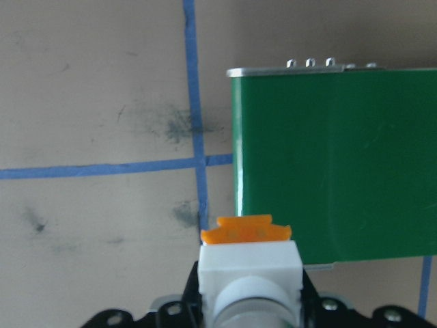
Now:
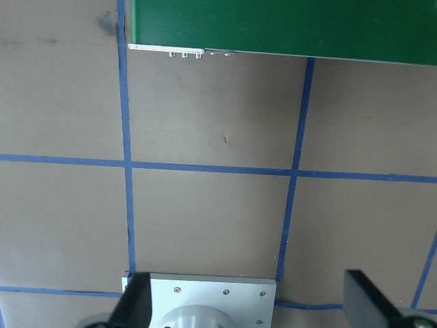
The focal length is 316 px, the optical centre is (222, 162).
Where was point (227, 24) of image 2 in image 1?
[363, 232]
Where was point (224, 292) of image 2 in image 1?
out of view
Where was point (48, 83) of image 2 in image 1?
[113, 288]
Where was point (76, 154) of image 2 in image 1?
out of view
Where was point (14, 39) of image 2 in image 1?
[70, 244]
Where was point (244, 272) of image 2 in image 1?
out of view
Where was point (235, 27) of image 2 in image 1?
[373, 234]
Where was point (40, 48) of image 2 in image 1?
[103, 250]
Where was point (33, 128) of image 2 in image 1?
out of view
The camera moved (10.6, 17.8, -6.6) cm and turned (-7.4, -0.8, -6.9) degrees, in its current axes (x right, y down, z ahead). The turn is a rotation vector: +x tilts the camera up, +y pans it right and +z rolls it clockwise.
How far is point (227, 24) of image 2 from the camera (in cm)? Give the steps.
Match in image 1: (363, 232)
Lens distortion: small
Corrected for the turn = (363, 232) rotated by (7.4, 0.8, 6.9) degrees = (358, 207)
Shift in y = 207 - 24 = 183 px
Pixels from centre = 207 - 162 = 45 px
Depth = (focal length * move down - pixels from centre * move ahead) / shift = (316 * 17.8 - 45 * (-6.6)) / 183 = (5624.8 - (-297)) / 183 = 5921.8 / 183 = 32.4 cm
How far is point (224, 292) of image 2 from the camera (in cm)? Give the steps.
Match in image 1: out of view, so can't triangulate
Depth ~ 52.1 cm
